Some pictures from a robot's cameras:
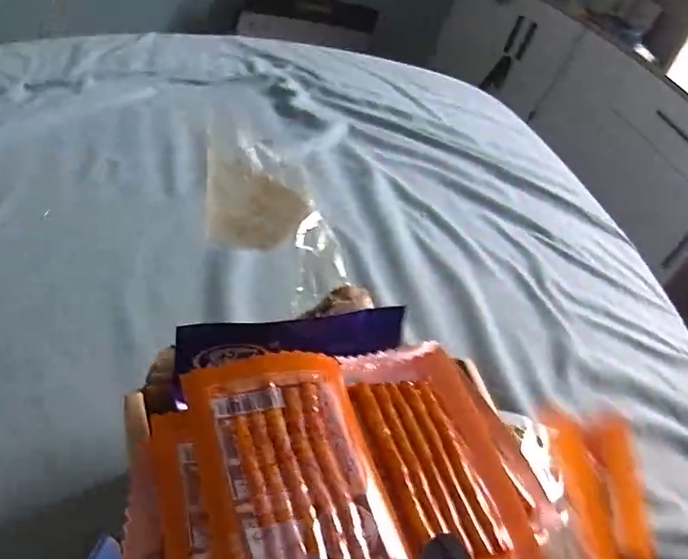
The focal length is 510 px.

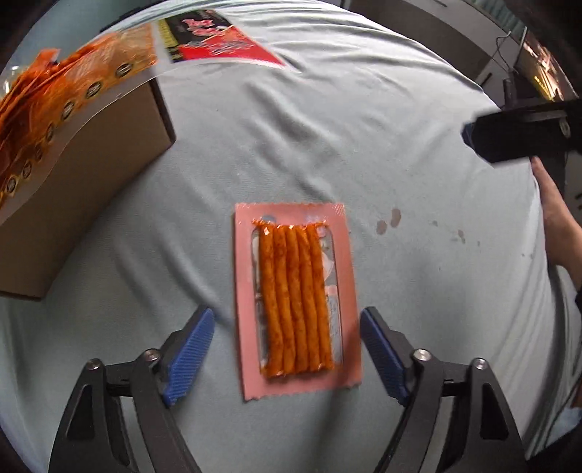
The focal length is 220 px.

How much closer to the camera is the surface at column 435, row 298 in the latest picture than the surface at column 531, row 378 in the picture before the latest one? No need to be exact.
27 cm
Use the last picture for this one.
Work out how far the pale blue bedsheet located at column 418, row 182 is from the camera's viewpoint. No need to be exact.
approximately 15 cm
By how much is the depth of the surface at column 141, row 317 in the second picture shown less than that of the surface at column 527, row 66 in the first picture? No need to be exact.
127 cm
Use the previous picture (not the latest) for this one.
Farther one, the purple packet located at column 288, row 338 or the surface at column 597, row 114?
the surface at column 597, row 114
